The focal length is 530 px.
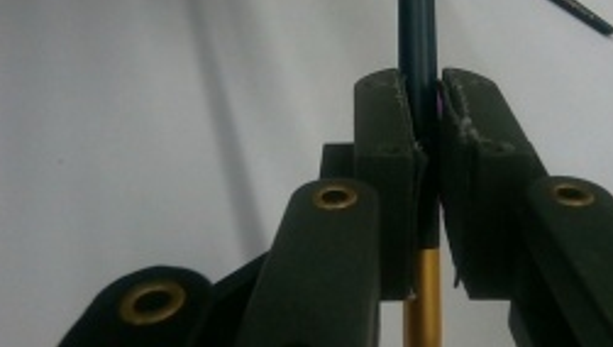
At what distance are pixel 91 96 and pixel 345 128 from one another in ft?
0.28

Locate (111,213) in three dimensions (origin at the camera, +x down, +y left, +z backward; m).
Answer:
(0.011, 0.056, -0.165)

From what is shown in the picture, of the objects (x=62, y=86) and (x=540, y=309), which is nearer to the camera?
(x=540, y=309)

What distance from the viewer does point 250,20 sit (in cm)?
20.9

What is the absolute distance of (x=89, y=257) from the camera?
15.9 centimetres

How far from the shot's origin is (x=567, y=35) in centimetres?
24.2

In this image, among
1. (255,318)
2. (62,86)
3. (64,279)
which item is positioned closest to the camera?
(255,318)

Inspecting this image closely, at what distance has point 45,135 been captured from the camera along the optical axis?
0.17 metres

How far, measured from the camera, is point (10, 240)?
0.16 meters

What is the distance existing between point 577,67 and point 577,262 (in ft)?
0.69

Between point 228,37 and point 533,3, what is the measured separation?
0.15 m

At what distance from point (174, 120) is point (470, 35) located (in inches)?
5.24

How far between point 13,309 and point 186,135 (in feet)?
0.22

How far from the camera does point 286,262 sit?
64 mm

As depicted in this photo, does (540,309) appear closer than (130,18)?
Yes

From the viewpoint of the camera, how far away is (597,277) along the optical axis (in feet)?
0.18

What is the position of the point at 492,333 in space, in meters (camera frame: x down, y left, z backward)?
(0.051, -0.059, -0.167)

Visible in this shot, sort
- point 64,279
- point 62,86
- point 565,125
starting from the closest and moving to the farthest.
point 64,279, point 62,86, point 565,125

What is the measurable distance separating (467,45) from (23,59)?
169mm

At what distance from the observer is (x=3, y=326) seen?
14.8cm

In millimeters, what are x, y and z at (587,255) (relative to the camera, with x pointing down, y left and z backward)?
(10, -33, -59)

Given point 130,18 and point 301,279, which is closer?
point 301,279

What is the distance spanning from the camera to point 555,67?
0.23 meters
